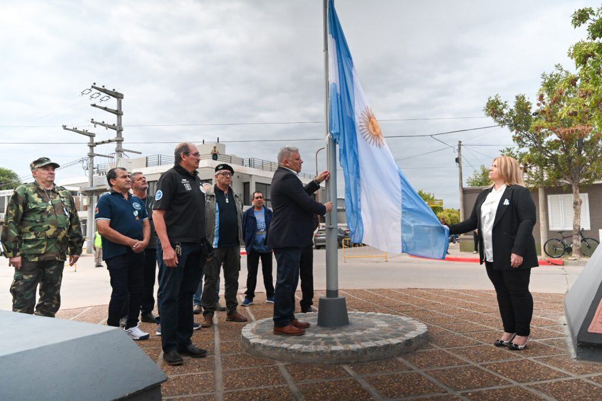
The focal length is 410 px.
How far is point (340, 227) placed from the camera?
28.5m

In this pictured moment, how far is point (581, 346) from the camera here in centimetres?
353

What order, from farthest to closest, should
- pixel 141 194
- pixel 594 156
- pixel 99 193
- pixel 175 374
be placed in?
pixel 99 193
pixel 594 156
pixel 141 194
pixel 175 374

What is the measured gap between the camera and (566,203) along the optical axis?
17344mm

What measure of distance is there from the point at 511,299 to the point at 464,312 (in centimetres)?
177

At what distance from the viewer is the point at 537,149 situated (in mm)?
16219

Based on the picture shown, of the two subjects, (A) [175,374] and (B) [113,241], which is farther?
(B) [113,241]

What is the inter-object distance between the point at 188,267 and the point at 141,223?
127cm

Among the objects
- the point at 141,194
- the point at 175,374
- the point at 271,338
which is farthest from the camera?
the point at 141,194

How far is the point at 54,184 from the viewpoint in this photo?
4770 mm

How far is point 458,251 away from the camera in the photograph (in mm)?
21484

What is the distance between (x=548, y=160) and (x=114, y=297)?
55.0ft

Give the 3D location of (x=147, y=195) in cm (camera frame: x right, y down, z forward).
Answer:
(-231, -7, 618)

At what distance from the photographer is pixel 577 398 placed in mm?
2719

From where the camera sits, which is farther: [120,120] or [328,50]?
[120,120]

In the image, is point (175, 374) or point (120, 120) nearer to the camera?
point (175, 374)

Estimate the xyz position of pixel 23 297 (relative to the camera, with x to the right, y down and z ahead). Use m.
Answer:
(-2.84, 0.99, 4.21)

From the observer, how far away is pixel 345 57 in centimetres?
491

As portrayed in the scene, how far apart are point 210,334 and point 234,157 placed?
31.6 metres

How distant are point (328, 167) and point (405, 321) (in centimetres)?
194

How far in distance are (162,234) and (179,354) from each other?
112 cm

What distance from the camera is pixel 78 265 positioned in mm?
17703

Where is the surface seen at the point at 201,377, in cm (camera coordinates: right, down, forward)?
(-80, 142, 330)
